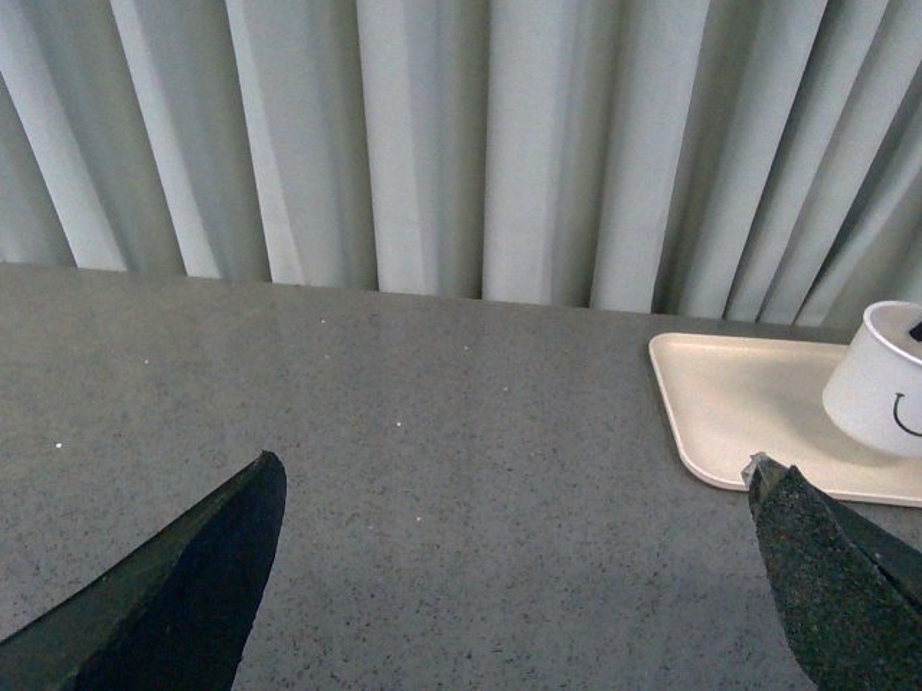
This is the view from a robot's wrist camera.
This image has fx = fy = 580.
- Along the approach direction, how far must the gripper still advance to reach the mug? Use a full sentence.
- The forward distance from the fingertips along the tool axis to the mug is 254 millimeters.
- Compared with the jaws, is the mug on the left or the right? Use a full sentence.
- From the hand's current position, the mug is to the right.
